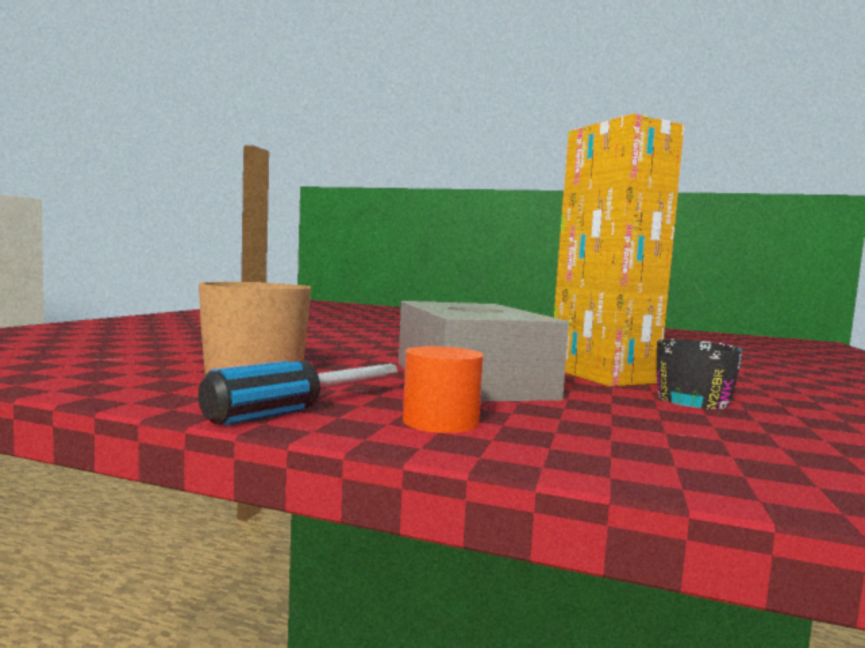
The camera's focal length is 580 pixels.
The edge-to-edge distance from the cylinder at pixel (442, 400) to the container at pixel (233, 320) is 0.097 meters.
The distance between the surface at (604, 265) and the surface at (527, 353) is 0.103 meters.
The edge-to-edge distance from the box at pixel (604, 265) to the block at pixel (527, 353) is 0.040 meters.
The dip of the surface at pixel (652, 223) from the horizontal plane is 90°.
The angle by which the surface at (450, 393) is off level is 90°.
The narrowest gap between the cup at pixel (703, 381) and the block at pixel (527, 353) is 0.065 meters.
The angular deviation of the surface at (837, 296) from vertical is 0°.
